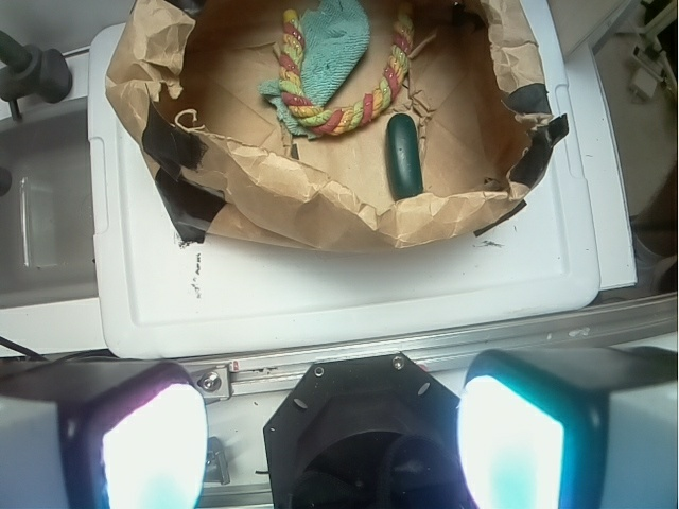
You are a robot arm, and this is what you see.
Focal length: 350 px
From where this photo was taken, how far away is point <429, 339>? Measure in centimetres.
29 cm.
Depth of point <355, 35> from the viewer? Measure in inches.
11 in.
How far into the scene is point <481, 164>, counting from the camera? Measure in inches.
11 in.
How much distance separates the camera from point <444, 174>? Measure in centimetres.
29 cm.
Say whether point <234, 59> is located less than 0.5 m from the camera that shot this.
Yes.
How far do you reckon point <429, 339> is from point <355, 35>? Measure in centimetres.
26 cm.
